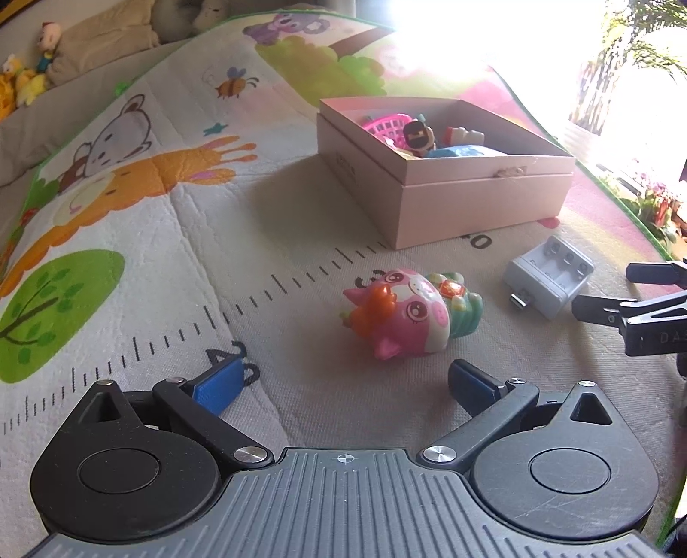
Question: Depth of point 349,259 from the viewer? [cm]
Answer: ~22.2cm

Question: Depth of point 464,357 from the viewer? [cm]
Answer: ~16.5cm

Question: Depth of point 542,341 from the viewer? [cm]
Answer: ~17.1cm

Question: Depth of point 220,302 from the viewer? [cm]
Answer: ~19.2cm

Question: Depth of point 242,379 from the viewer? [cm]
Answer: ~14.0cm

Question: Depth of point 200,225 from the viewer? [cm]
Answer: ~25.3cm

